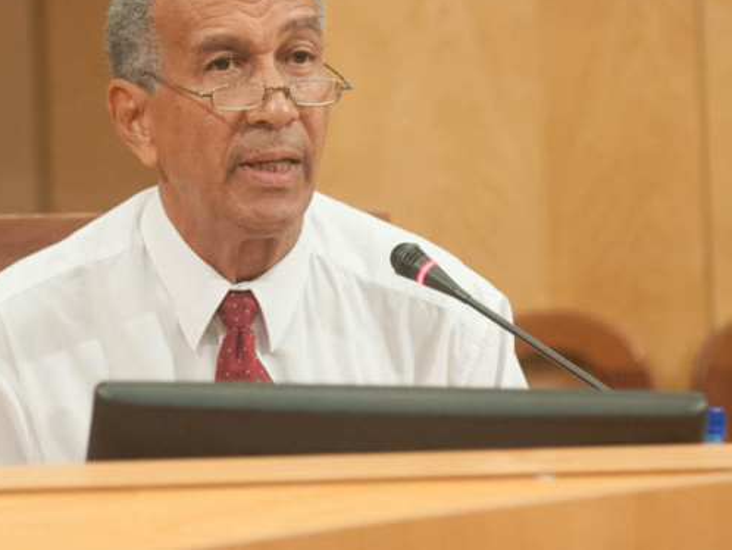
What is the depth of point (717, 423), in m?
4.27
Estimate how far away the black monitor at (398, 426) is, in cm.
417.8
